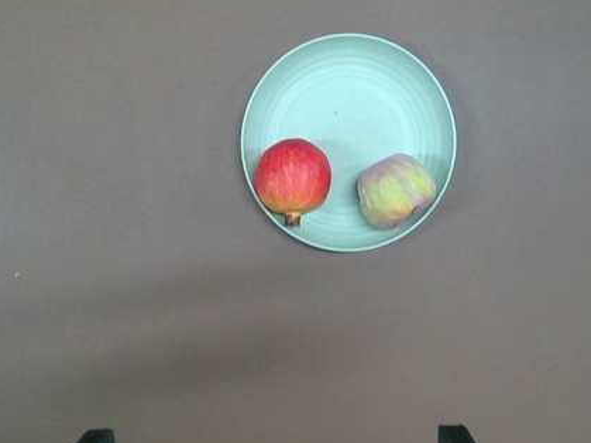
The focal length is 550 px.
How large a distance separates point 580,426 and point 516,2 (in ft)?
1.57

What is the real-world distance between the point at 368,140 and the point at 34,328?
42.6cm

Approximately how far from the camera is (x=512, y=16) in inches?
22.78

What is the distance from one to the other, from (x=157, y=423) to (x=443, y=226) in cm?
39.2

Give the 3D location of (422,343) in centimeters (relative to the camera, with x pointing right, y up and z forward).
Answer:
(14.3, -13.7, 60.4)

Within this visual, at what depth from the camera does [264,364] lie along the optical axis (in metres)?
0.61

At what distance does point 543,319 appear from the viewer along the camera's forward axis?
1.962 feet

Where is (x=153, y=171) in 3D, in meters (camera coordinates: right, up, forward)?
(-0.154, 0.054, 0.601)

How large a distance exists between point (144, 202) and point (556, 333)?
481mm

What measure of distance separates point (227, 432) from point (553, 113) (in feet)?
1.66

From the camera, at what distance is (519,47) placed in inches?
22.85

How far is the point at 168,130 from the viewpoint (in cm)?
59.8

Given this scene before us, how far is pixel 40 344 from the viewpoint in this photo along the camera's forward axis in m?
0.62

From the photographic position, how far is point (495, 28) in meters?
0.58

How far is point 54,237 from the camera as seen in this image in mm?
608

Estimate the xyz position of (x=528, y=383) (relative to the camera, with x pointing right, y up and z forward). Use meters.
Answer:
(0.264, -0.183, 0.603)

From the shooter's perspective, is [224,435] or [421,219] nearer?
[421,219]

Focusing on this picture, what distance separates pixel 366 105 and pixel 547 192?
0.22m

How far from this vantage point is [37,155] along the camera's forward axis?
1.978ft
